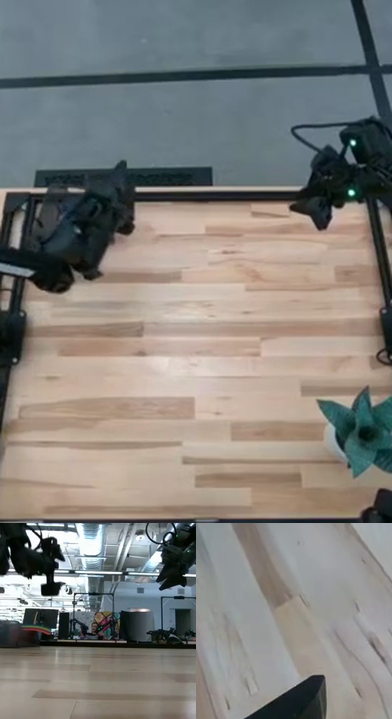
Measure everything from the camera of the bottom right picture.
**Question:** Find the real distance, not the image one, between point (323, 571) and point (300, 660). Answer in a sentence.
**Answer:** They're about 4.2 in apart.

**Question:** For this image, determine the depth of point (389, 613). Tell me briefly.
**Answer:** Around 14.1 in.

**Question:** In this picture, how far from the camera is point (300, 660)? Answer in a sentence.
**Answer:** It's about 15.0 in away.

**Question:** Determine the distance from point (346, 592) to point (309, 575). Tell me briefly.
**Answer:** Around 2.2 in, point to point.

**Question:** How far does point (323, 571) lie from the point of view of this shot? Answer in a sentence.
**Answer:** It's about 16.5 in away.

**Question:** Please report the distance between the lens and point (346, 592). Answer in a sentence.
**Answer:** I'd estimate 15.5 in.

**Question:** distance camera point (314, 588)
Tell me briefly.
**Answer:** 16.3 in.

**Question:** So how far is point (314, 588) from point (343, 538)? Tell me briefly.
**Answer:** 2.8 in or so.

